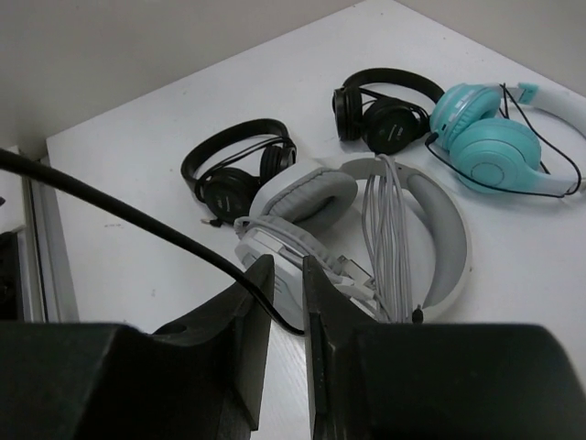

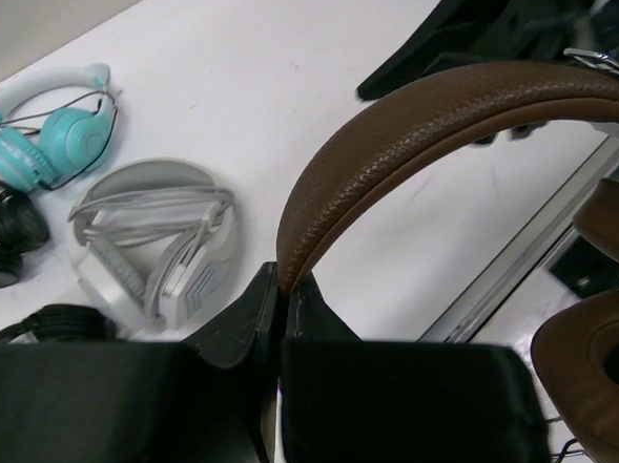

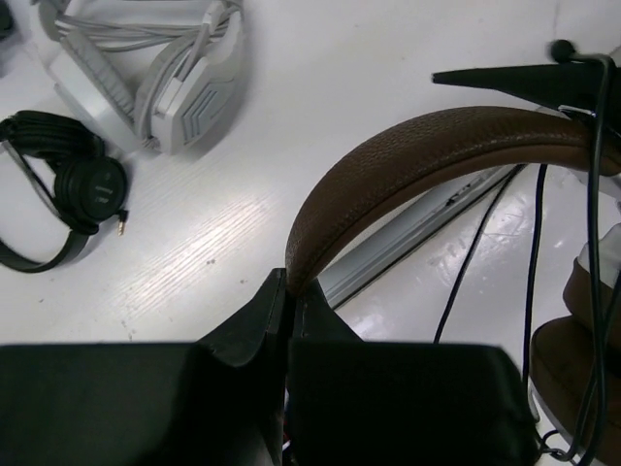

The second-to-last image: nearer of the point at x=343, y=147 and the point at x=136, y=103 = the point at x=343, y=147
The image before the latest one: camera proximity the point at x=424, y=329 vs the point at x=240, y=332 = the point at x=240, y=332
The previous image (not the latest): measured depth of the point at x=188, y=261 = 42 centimetres
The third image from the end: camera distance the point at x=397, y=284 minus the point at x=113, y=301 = -9 centimetres
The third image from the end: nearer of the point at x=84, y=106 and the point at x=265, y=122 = the point at x=265, y=122
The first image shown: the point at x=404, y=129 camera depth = 44 centimetres
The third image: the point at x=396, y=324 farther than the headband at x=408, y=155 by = 33 centimetres
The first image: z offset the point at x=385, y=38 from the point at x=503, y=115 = 20 centimetres
